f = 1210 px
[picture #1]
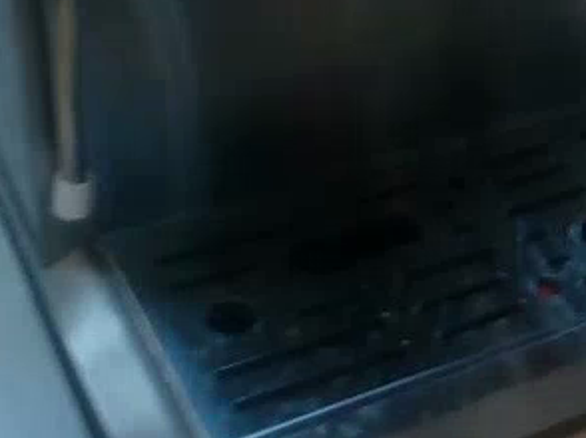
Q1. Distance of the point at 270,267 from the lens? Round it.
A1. 0.45 metres.

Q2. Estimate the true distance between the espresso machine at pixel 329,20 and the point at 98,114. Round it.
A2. 0.09 metres.

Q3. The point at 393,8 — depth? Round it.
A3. 0.45 metres.

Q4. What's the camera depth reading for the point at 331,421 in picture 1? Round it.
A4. 0.39 metres.

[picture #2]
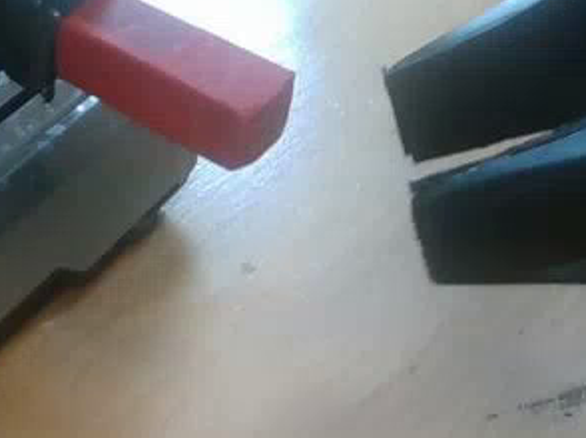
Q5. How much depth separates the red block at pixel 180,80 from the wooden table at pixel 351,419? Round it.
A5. 0.13 metres.

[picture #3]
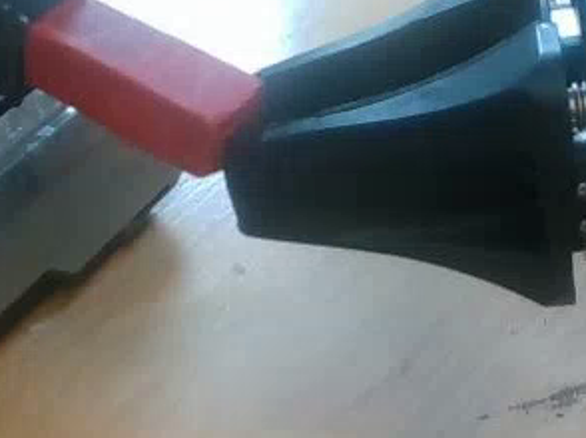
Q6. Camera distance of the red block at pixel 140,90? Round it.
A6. 0.25 metres.

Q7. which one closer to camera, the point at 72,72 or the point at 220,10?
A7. The point at 72,72.

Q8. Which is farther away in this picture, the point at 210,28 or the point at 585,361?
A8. The point at 210,28.

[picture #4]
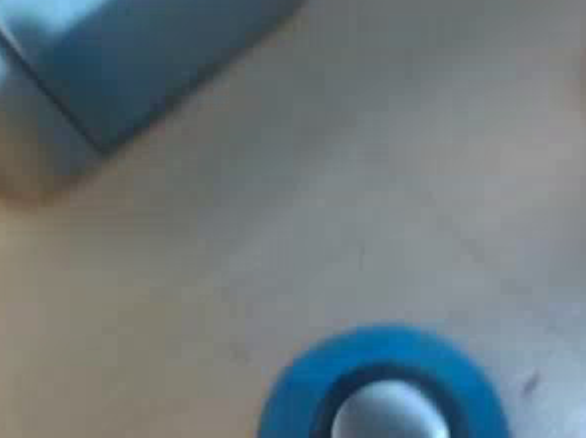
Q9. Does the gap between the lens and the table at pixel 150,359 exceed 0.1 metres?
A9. Yes.

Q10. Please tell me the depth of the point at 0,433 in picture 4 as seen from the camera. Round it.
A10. 0.25 metres.

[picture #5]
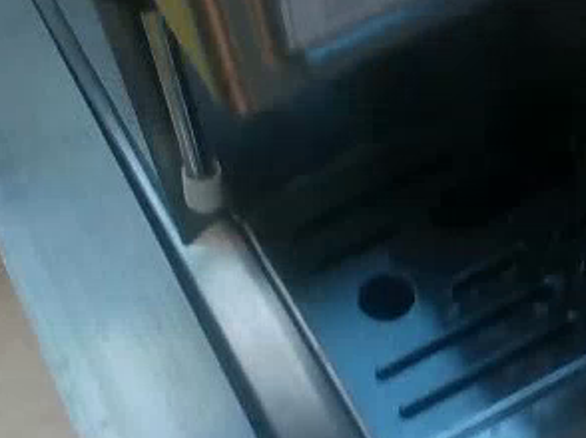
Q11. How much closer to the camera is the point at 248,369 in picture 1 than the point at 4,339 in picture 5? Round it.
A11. 0.07 metres.

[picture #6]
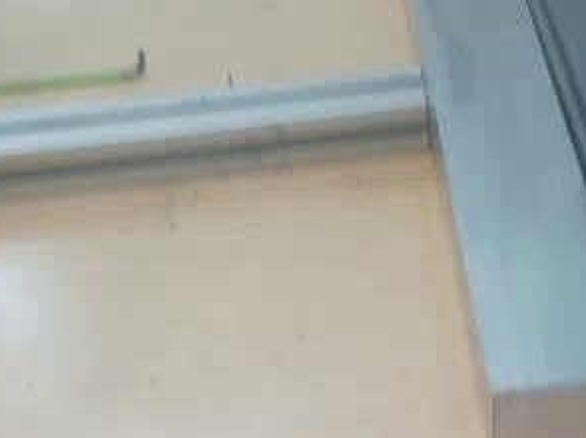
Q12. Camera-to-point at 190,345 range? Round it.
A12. 0.48 metres.

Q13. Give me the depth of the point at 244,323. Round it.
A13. 0.48 metres.

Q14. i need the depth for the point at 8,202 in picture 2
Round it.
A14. 0.36 metres.

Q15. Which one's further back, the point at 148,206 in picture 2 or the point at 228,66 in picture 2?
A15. The point at 148,206 in picture 2.

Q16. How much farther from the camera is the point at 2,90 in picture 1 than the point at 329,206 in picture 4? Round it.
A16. 0.19 metres.

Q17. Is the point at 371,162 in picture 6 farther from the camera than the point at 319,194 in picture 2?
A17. Yes.

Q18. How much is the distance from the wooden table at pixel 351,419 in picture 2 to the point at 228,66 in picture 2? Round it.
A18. 0.16 metres.

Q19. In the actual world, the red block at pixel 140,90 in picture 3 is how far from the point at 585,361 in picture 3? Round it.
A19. 0.22 metres.

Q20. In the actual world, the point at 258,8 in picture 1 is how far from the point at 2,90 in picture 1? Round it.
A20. 0.10 metres.

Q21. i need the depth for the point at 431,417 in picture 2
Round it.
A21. 0.39 metres.

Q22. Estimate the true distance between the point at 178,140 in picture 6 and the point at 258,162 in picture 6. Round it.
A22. 0.04 metres.

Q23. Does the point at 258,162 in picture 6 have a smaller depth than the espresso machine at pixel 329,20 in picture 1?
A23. No.

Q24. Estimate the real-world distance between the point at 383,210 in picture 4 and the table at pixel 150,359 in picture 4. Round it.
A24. 0.06 metres.

